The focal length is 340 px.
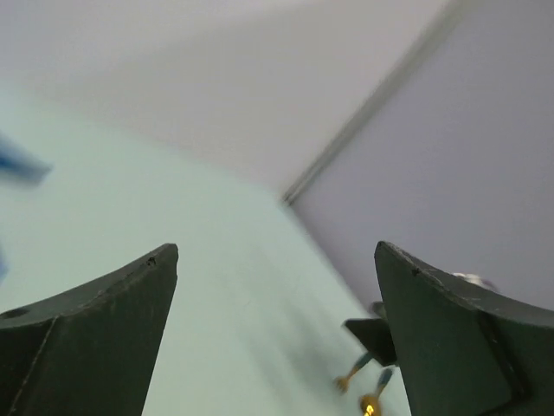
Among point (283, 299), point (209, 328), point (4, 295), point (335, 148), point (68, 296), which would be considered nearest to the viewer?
point (68, 296)

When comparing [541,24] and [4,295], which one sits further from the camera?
[541,24]

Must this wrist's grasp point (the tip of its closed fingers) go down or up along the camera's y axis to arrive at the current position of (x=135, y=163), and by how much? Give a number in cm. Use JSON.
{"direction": "up", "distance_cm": 10.0}

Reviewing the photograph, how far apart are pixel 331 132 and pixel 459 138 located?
0.34m

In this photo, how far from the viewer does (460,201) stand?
82.3 cm

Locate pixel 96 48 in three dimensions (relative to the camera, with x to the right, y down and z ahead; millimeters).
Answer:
(-306, -270, 558)

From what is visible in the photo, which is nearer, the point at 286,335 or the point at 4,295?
the point at 4,295

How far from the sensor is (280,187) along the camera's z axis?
105.7 centimetres

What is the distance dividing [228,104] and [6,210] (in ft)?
1.65

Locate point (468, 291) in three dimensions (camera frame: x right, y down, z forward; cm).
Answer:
(5.2, 2.2, 9.2)

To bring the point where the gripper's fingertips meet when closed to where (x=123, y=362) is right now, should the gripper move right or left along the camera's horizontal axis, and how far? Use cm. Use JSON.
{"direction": "left", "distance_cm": 4.4}

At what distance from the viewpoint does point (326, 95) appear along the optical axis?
2.886 feet

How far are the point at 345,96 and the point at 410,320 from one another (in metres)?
0.89

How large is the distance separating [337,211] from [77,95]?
71.5 cm

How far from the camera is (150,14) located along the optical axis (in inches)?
22.07

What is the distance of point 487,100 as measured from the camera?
0.82 meters

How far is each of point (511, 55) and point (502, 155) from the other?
0.24 m

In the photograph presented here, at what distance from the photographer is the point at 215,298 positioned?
47.2 cm

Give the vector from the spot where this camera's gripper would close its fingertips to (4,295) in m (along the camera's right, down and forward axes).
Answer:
(-0.235, 0.056, 0.139)

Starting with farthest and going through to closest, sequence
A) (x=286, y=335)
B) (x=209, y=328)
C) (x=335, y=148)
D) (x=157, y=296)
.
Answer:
(x=335, y=148) → (x=286, y=335) → (x=209, y=328) → (x=157, y=296)

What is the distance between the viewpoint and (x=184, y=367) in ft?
1.18

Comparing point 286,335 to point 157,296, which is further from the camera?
point 286,335

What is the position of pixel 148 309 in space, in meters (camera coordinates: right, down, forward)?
(-0.045, 0.034, 0.115)

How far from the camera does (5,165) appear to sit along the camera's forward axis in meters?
0.39

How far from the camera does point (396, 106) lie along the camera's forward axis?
3.188ft

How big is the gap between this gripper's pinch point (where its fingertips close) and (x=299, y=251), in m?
0.65

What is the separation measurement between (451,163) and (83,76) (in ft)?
2.72
